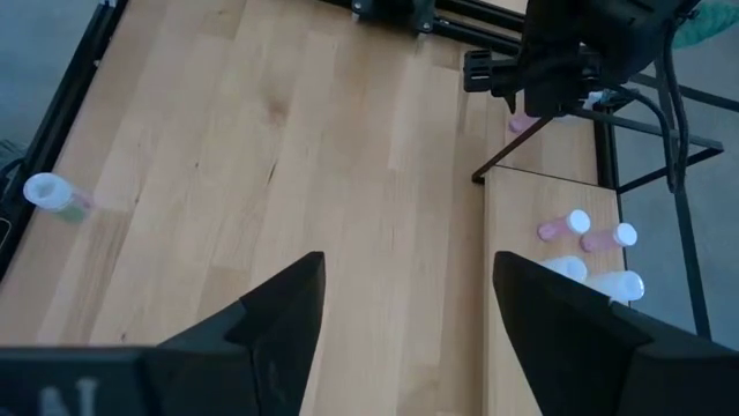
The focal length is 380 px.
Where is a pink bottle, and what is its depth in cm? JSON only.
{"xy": [570, 224], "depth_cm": 42.3}
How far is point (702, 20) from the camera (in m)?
0.44
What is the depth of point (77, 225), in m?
0.41
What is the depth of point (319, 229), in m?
0.46
